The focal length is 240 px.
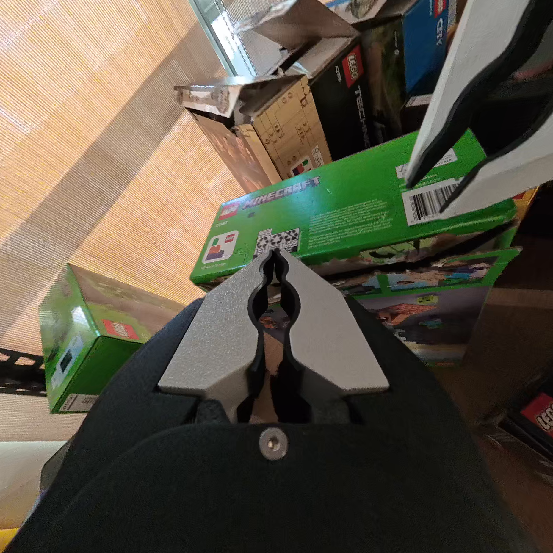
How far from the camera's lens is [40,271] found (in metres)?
0.343

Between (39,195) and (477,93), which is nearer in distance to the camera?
(477,93)

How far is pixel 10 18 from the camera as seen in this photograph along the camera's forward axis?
0.863ft

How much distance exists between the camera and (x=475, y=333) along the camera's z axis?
11.77 inches

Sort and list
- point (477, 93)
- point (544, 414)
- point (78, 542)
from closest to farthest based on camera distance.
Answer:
point (78, 542)
point (477, 93)
point (544, 414)

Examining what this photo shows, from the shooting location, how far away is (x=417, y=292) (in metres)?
0.154

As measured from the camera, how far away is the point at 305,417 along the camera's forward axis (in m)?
0.339

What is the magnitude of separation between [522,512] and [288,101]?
449 millimetres

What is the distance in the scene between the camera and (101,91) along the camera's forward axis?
334mm

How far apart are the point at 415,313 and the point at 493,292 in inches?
8.62

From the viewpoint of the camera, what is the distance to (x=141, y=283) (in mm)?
446

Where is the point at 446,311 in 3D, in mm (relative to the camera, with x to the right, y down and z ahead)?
(121, 25, 173)

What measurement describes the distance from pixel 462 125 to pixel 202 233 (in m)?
0.474

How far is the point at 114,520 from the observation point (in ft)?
0.129

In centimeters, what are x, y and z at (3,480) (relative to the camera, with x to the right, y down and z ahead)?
(-48.8, 36.3, 42.2)

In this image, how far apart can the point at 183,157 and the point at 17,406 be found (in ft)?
1.610

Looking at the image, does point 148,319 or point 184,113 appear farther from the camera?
point 184,113

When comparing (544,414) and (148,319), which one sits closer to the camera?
(544,414)

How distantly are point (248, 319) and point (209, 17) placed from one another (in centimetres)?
55.1

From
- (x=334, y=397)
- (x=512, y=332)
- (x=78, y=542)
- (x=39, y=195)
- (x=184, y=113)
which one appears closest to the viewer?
(x=78, y=542)

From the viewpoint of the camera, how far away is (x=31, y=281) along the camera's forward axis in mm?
339

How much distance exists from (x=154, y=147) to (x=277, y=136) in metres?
0.255

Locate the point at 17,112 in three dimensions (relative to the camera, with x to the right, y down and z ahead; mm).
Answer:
(-311, -196, 286)
